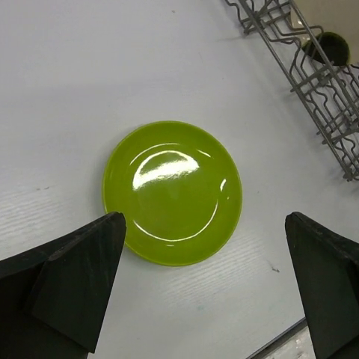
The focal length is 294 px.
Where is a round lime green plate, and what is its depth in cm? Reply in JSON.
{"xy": [170, 191], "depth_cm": 30.7}
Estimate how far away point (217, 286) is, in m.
0.32
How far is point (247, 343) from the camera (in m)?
0.33
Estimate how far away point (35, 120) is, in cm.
26.4
